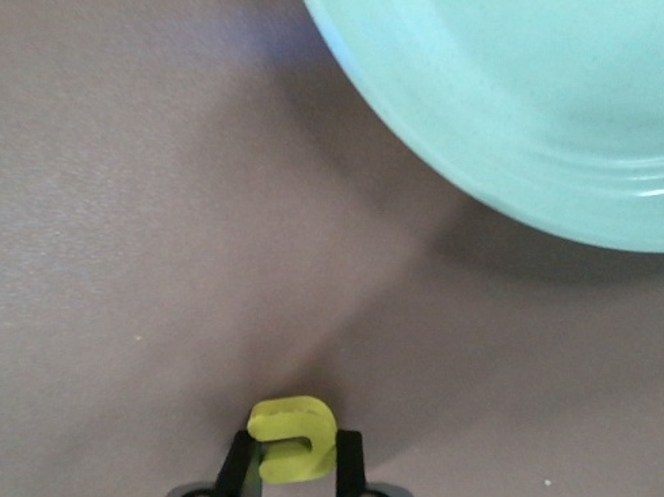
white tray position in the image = Not in view.
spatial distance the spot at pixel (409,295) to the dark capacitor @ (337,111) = No dark capacitor visible.
